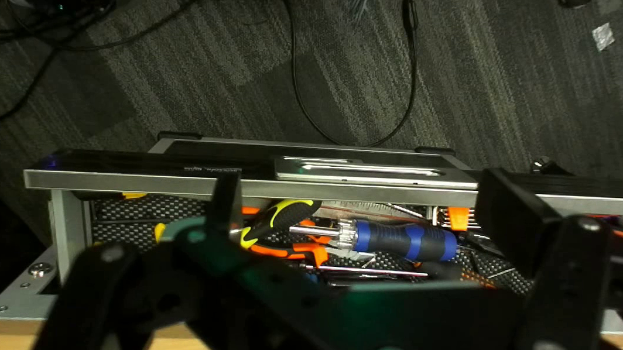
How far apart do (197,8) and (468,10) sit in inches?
35.84

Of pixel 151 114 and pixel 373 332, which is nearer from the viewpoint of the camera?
pixel 373 332

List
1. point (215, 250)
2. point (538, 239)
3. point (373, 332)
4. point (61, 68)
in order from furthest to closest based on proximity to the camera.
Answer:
point (61, 68)
point (538, 239)
point (215, 250)
point (373, 332)

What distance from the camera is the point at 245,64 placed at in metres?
1.477

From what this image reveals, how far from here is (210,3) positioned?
4.651 ft

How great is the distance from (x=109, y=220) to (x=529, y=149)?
1519mm

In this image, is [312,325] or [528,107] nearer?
[312,325]

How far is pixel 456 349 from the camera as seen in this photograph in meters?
0.079

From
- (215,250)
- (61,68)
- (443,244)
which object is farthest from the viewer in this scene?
(61,68)

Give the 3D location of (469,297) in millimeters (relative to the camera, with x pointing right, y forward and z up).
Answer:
(34, 93, -26)

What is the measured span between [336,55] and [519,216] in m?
1.414

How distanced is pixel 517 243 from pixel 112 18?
61.19 inches

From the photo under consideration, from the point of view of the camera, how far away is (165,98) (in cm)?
148.9

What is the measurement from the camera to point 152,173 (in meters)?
0.420

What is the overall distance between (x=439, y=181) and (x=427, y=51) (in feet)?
3.744

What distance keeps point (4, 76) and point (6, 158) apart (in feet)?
0.955

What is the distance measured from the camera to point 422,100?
1.539 metres

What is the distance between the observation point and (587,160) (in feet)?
5.321

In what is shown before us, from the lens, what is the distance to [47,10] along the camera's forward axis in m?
1.308

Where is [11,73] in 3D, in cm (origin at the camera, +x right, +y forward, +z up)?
(-100.9, 142.5, 34.2)

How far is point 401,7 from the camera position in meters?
1.450

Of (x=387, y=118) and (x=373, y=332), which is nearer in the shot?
(x=373, y=332)

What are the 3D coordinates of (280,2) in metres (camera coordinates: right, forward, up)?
(-0.103, 1.430, 0.575)
